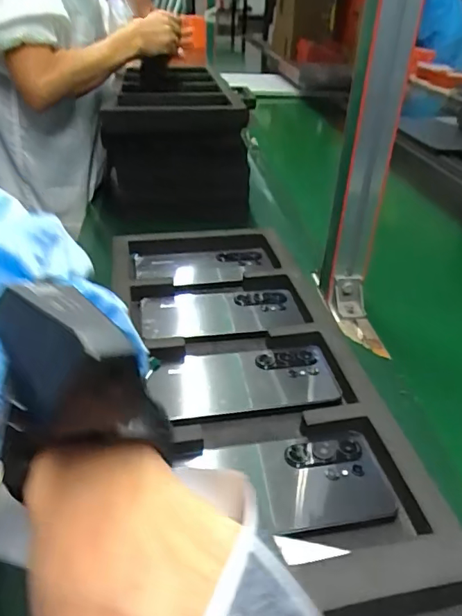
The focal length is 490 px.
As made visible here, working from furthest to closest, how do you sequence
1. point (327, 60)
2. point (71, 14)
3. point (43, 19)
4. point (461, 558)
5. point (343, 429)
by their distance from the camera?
point (327, 60), point (71, 14), point (43, 19), point (343, 429), point (461, 558)

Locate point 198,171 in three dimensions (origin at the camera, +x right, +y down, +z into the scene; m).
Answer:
(-0.051, -0.216, 0.779)

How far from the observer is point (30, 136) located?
791 mm

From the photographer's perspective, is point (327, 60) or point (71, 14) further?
point (327, 60)

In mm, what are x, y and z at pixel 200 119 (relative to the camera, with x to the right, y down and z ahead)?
(-44, -274, 715)

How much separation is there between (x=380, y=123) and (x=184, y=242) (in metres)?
0.329

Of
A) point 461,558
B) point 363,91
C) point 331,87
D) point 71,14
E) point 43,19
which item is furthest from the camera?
point 331,87

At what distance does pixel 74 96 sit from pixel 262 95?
121.3 centimetres

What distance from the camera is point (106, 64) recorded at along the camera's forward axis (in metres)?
0.713

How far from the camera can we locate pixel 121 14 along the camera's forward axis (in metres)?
2.056

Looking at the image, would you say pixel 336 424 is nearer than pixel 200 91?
Yes

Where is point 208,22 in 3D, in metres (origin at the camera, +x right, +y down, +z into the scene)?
(-0.092, -1.162, 1.999)

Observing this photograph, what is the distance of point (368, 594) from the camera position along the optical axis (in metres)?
0.190

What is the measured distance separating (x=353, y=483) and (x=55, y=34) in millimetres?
678

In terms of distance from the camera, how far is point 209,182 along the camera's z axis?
0.802m

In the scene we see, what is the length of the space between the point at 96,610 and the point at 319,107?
1.997m

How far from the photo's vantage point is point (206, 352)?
484mm

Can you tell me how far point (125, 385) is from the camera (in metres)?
0.151

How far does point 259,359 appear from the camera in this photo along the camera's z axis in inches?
18.07

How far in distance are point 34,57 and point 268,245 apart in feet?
1.352

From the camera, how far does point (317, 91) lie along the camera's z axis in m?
1.910

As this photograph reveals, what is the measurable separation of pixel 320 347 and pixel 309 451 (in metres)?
0.134

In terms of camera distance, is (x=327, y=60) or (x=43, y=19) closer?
(x=43, y=19)
